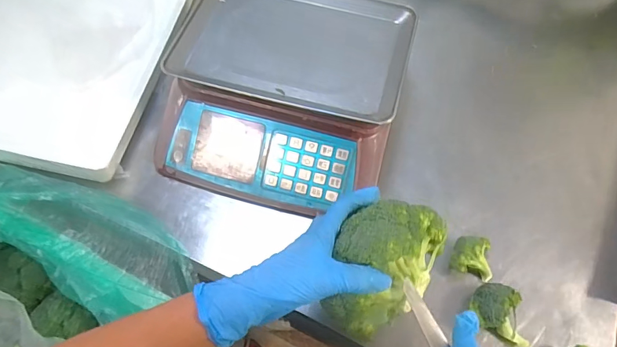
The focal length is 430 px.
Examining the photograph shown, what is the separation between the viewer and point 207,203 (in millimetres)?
614

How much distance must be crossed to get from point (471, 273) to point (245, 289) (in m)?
0.34

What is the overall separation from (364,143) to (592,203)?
1.144ft

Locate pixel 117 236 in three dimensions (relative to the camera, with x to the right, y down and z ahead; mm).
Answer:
(-249, 82, 556)

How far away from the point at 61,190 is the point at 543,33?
84.4 centimetres

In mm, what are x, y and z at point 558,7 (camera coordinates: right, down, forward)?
(489, -324, 828)

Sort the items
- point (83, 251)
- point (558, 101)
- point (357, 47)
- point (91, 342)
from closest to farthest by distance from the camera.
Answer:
1. point (91, 342)
2. point (83, 251)
3. point (357, 47)
4. point (558, 101)

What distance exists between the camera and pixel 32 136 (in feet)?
2.37

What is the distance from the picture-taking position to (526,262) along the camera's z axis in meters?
0.58

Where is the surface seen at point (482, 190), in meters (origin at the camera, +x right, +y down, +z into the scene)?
(0.256, 0.025, 0.623)

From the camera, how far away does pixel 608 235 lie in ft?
1.94

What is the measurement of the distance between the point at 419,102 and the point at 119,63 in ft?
1.56

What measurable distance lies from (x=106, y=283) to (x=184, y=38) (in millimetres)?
354

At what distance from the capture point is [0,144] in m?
0.69

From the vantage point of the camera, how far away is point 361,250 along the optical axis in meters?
0.37

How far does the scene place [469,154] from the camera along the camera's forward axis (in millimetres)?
649

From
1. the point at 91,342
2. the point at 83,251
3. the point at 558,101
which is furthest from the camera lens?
the point at 558,101

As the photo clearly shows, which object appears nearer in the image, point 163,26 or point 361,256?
point 361,256

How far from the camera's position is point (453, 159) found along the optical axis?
64.6 cm

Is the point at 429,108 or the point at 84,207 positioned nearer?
the point at 84,207

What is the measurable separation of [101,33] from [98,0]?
72 millimetres

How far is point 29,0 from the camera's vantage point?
0.64m

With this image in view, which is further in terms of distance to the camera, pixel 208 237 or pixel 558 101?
pixel 558 101
